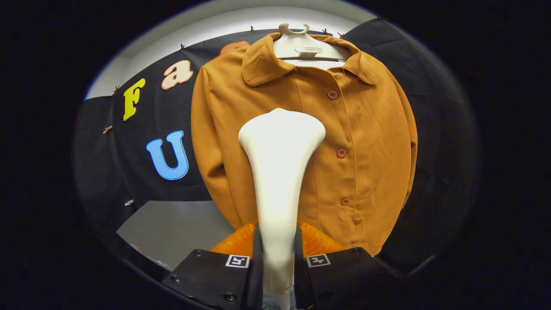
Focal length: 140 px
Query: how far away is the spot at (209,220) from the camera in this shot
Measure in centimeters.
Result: 31.8 cm
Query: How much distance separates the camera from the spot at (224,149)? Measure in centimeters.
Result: 20.7 cm
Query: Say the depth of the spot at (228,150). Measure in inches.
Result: 8.2 in
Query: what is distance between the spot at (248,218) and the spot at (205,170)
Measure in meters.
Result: 0.123 m
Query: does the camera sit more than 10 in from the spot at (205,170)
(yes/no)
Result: No
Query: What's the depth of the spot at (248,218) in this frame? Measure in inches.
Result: 9.2 in
